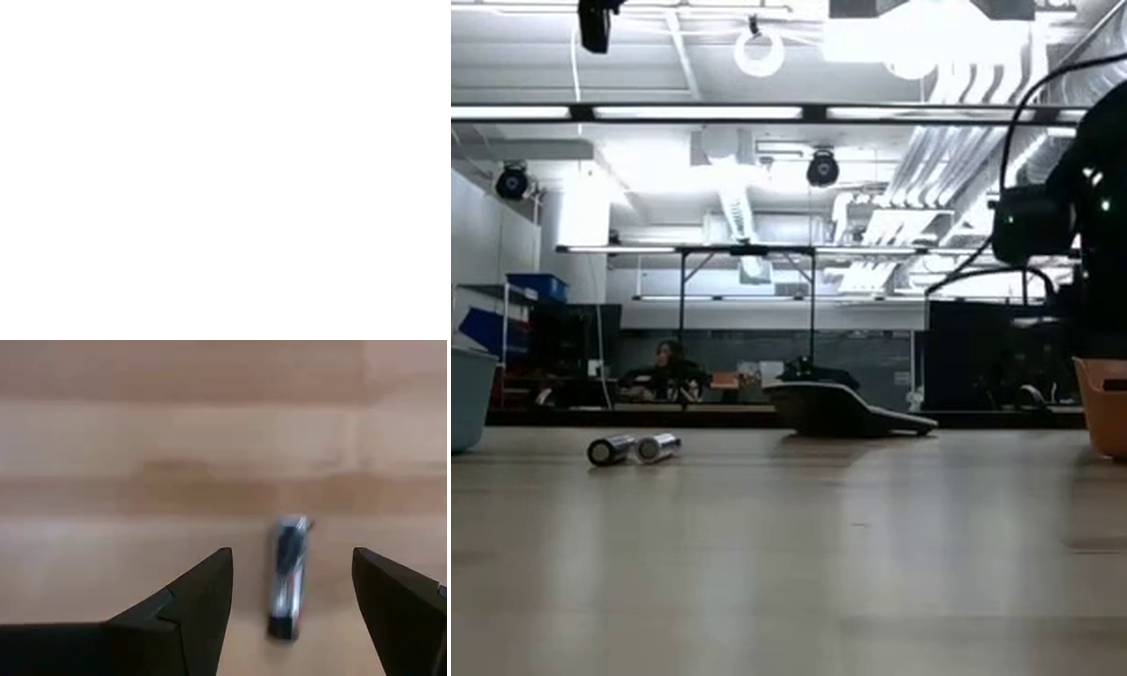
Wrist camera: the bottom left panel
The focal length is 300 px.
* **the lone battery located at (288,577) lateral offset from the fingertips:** 0.1 inches to the left
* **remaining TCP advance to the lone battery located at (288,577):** 0.4 inches
